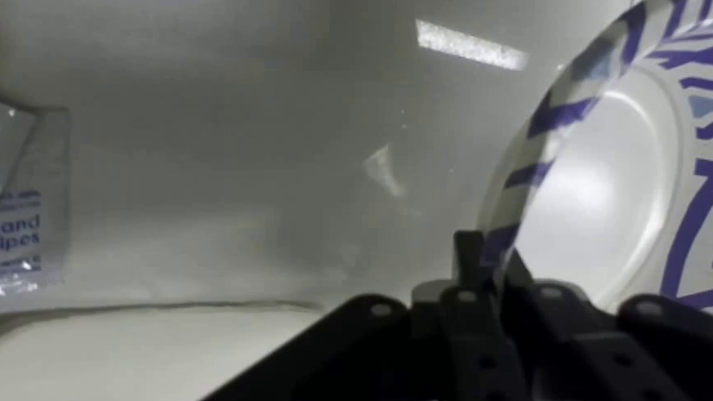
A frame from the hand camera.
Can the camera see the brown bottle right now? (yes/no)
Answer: No.
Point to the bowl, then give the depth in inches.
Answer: (653, 154), 7.8 inches
